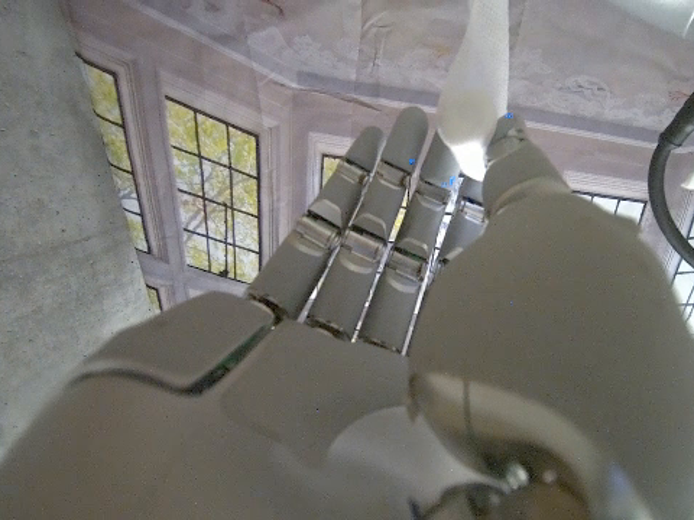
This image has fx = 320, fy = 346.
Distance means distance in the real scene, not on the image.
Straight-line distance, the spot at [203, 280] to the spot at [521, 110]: 699 mm.
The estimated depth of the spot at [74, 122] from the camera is 757 mm.
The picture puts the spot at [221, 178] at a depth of 650 mm.
